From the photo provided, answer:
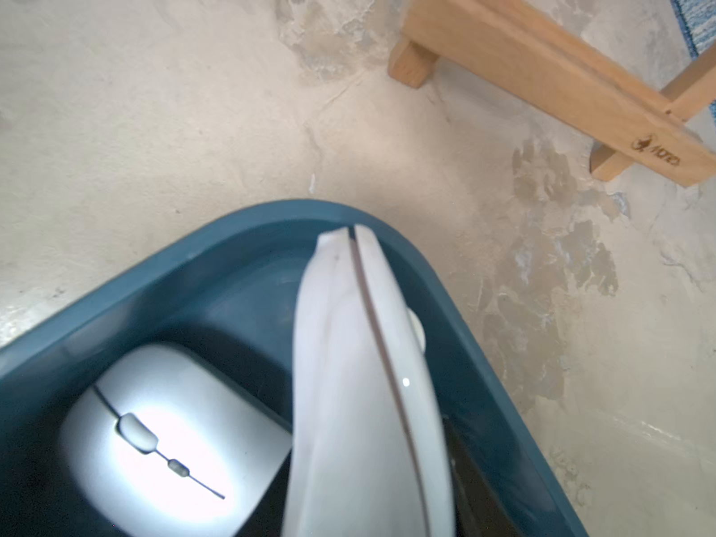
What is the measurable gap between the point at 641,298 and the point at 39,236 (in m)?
0.361

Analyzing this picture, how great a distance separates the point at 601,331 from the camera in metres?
0.209

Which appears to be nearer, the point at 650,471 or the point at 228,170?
the point at 228,170

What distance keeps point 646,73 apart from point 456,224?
0.705 feet

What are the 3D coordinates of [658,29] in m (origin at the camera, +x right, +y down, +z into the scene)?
(0.247, -0.183, 0.227)

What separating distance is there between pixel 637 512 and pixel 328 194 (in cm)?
32.2

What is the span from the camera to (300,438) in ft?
0.209

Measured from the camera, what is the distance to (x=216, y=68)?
0.144m

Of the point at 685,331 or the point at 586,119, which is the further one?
the point at 685,331

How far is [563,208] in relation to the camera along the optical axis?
0.654 feet

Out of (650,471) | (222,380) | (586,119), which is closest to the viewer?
(222,380)

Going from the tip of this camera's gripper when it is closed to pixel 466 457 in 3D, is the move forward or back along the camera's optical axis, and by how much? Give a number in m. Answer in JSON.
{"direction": "back", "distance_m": 0.021}

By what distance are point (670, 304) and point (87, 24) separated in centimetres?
40.0

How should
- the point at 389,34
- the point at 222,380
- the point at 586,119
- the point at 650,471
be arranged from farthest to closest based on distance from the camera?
the point at 650,471, the point at 389,34, the point at 586,119, the point at 222,380

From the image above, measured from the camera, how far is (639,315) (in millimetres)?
219

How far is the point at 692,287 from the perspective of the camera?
23.7 centimetres

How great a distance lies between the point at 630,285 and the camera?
0.217 m

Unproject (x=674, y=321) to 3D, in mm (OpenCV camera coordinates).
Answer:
(263, 41, 231)

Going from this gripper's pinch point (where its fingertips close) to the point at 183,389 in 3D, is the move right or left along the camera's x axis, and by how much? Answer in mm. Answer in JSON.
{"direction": "left", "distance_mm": 72}

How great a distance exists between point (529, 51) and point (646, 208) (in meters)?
0.186

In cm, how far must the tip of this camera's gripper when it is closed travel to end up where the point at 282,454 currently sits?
5.3

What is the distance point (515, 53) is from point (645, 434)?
279mm

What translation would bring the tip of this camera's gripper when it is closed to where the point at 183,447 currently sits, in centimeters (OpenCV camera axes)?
(-7.1, 1.1, 2.1)

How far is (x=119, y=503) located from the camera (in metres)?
0.112

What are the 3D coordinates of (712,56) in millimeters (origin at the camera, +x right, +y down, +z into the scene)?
(183, -102, 141)

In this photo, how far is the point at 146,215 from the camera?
0.137 metres

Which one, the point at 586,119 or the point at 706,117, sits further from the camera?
the point at 706,117
